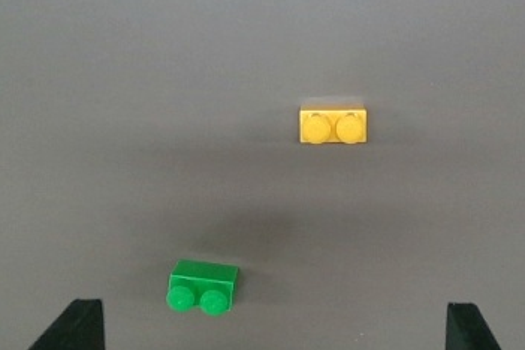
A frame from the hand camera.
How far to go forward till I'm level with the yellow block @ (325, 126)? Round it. 37 cm.
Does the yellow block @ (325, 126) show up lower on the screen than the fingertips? No.
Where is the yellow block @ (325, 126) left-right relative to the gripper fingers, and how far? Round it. 2 cm right.
